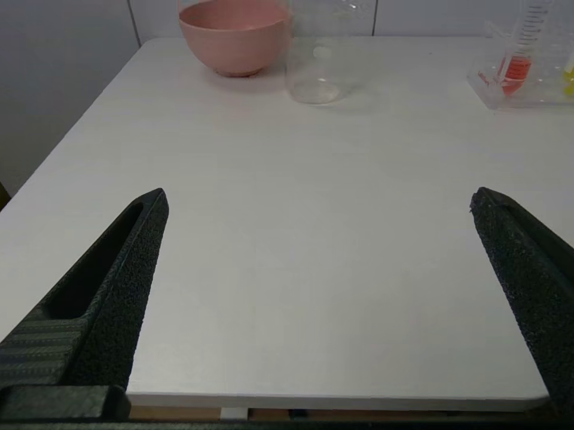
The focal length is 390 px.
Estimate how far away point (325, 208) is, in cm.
33.9
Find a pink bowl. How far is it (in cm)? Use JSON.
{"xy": [237, 31], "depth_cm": 45.6}
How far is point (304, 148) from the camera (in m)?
0.404
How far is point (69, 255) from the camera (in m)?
0.305
